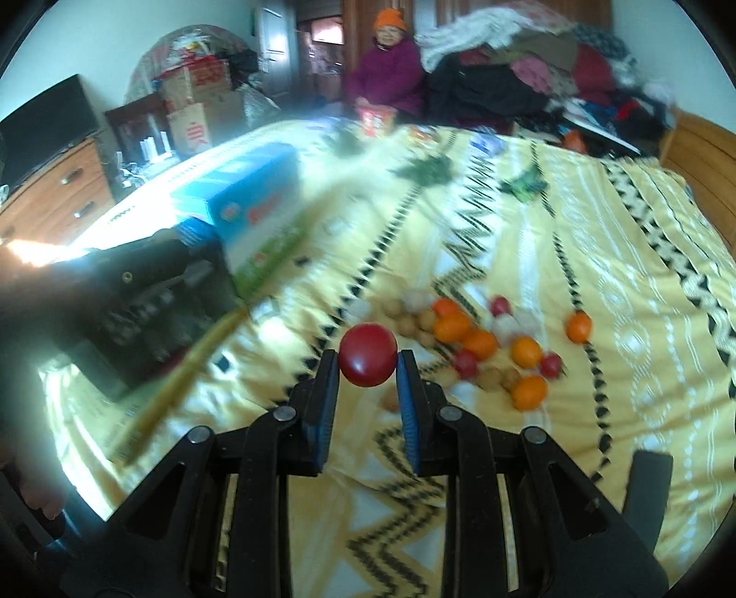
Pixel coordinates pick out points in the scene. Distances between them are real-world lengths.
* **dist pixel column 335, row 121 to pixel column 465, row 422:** 109.3 centimeters
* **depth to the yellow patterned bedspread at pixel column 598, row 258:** 38.8 centimeters
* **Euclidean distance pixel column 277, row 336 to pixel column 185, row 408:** 13.1 centimeters
